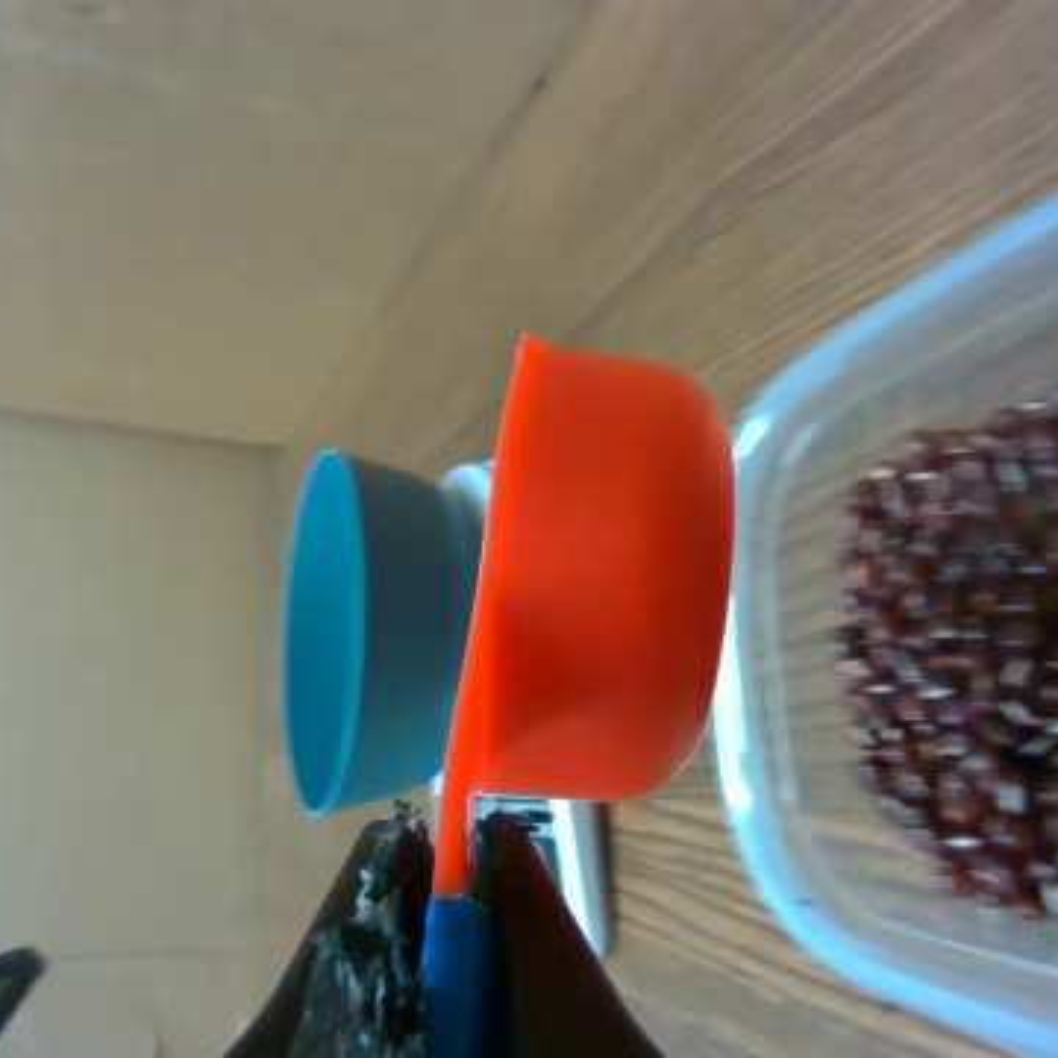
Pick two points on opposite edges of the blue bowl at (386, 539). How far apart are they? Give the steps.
Physical span ≈ 14.1 cm
Edge pixels: (346, 805), (396, 471)
Span in pixels = √((396 - 346)² + (805 - 471)²) = 338 px
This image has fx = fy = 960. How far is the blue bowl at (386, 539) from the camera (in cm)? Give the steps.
Distance from the camera = focal length · physical span / span in pixels = 960 · 14.1 / 338 = 40.0 cm
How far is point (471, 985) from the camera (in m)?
0.067
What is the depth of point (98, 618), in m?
1.126
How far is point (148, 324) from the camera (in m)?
0.832
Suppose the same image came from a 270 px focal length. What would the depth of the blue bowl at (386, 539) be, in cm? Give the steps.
Distance from the camera = focal length · physical span / span in pixels = 270 · 14.1 / 338 = 11.3 cm
